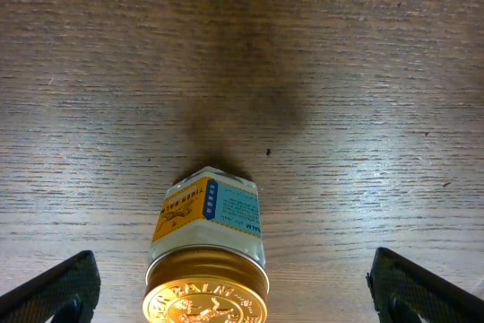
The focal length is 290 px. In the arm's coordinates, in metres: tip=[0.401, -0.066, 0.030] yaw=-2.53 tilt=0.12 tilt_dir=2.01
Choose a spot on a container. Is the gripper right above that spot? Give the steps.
Container: pixel (207, 279)
Going straight down, the gripper lands at: (234, 265)
Error right in the picture ≈ -0.007 m
Error up in the picture ≈ 0.009 m (measured in the arm's xy plane; from this camera angle, the point appears below the landing spot)
Picture right, in the arm's axes = (cos(yaw), sin(yaw)) = (cos(-2.53), sin(-2.53)) = (-0.819, -0.574)
Picture up, in the arm's axes = (-sin(yaw), cos(yaw)) = (0.574, -0.819)
Move = error right × picture right + error up × picture up = -0.007 × (-0.819, -0.574) + 0.009 × (0.574, -0.819) = (0.011, -0.003) m
Goal = tip + move = (0.401, -0.066) + (0.011, -0.003) = (0.412, -0.069) m
Length of the move = √(0.011² + (-0.003)²) = 0.011 m
Lined up (within 0.02 m)? 0.011 < 0.02, so yes
